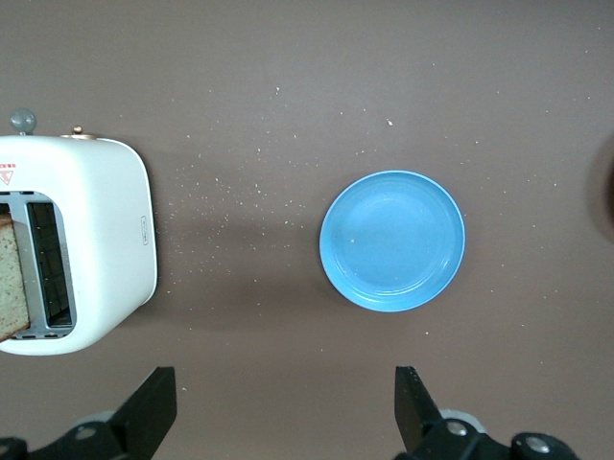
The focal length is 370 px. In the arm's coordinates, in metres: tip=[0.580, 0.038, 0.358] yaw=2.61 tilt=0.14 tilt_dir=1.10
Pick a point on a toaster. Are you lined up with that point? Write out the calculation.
Toaster: pixel (75, 195)
Where the gripper would land: (300, 220)
Offset right in the image ≈ -0.208 m
Offset up in the image ≈ 0.058 m
Image right, in the arm's axes = (cos(yaw), sin(yaw)) = (cos(2.61), sin(2.61)) = (-0.862, 0.507)
Image up, in the arm's axes = (-sin(yaw), cos(yaw)) = (-0.507, -0.862)
Move = offset right × image right + offset up × image up = -0.208 × (-0.862, 0.507) + 0.058 × (-0.507, -0.862) = (0.150, -0.155) m
New position = tip + move = (0.580, 0.038) + (0.150, -0.155) = (0.730, -0.117) m
Length of the move = √(0.150² + (-0.155)²) = 0.216 m
Lined up (within 0.02 m)? 0.216 ≥ 0.02, so no
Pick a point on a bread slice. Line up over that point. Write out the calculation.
Bread slice: pixel (13, 307)
Where the gripper would land: (300, 220)
Offset right in the image ≈ -0.272 m
Offset up in the image ≈ -0.045 m
Image right, in the arm's axes = (cos(yaw), sin(yaw)) = (cos(2.61), sin(2.61)) = (-0.862, 0.507)
Image up, in the arm's axes = (-sin(yaw), cos(yaw)) = (-0.507, -0.862)
Move = offset right × image right + offset up × image up = -0.272 × (-0.862, 0.507) + (-0.045) × (-0.507, -0.862) = (0.257, -0.099) m
New position = tip + move = (0.580, 0.038) + (0.257, -0.099) = (0.837, -0.061) m
Length of the move = √(0.257² + (-0.099)²) = 0.275 m
Lined up to begin with (within 0.02 m)? 0.275 ≥ 0.02, so no
